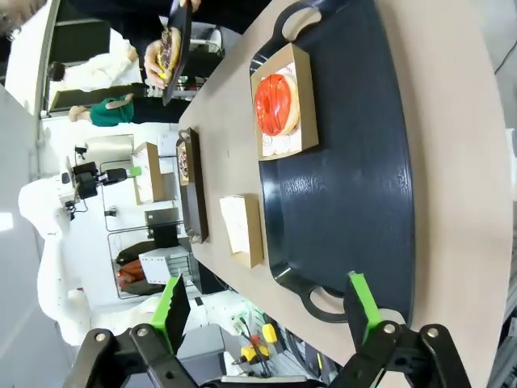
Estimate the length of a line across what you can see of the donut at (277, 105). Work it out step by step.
True size ≈ 8.6 cm
Opposite edges: (277, 74), (277, 135)
Size in the image = 135 − 74 = 61 px
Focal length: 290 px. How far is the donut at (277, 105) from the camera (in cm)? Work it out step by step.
Distance from the camera = focal length × true size ÷ size in the image = 290 × 8.6 ÷ 61 = 40.9 cm
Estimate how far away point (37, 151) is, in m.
3.524
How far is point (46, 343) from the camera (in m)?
2.767
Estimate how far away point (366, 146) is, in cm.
29.9
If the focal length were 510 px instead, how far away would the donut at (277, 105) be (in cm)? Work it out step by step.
Distance from the camera = focal length × true size ÷ size in the image = 510 × 8.6 ÷ 61 = 71.9 cm
